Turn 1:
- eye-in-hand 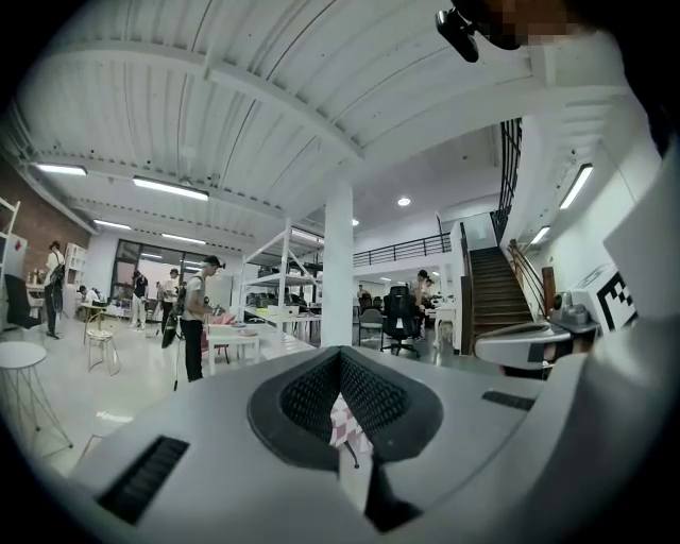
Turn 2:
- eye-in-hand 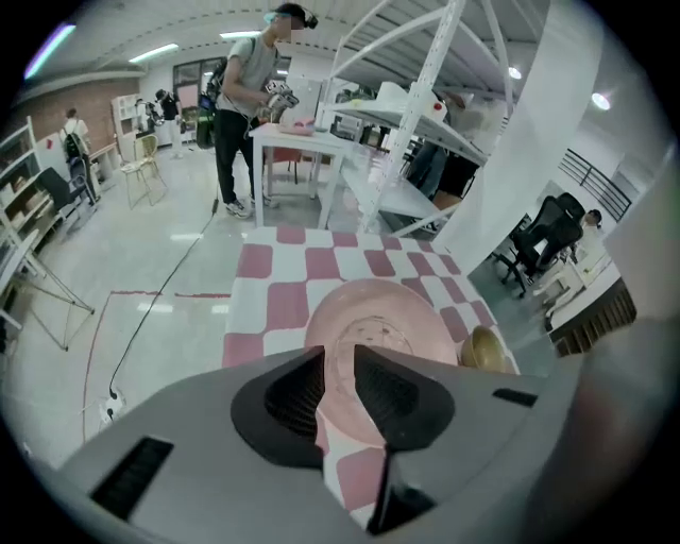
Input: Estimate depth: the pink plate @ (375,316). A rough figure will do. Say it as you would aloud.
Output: Twenty-seven centimetres
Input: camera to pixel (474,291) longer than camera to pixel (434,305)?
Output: Yes
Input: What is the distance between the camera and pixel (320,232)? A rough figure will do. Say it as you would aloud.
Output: Thirty-eight centimetres
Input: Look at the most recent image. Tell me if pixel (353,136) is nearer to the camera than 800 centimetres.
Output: Yes
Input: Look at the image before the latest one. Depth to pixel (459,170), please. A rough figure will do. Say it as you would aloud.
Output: Four hundred twenty-four centimetres
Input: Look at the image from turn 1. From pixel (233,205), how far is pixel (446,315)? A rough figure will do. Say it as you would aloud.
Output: Four hundred thirty-three centimetres
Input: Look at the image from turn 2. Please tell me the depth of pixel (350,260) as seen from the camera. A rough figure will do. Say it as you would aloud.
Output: Thirty-four centimetres
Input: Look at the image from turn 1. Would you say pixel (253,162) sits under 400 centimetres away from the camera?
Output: Yes
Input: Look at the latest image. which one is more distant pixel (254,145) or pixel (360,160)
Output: Pixel (360,160)
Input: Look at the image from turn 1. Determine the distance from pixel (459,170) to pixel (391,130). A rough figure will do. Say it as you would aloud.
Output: Five hundred twelve centimetres
